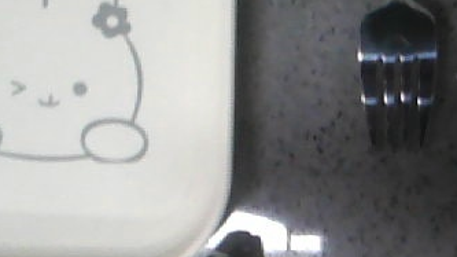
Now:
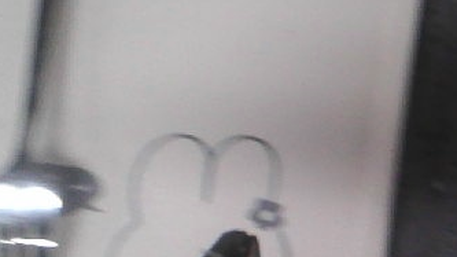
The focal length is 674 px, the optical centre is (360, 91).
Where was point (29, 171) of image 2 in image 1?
out of view
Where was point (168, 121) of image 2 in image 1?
out of view
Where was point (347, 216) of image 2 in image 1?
[192, 19]
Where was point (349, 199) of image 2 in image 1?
[193, 1]
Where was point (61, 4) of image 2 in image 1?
out of view
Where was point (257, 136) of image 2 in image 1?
out of view
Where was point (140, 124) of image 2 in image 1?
out of view
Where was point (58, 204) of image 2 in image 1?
out of view
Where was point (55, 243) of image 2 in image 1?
out of view
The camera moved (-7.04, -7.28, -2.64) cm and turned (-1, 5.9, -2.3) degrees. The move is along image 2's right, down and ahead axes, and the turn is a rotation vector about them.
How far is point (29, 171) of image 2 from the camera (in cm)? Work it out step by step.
In image 1: out of view, so can't triangulate
Depth ≈ 22.4 cm
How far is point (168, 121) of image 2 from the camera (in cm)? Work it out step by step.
In image 1: out of view, so can't triangulate
Depth ≈ 22.9 cm
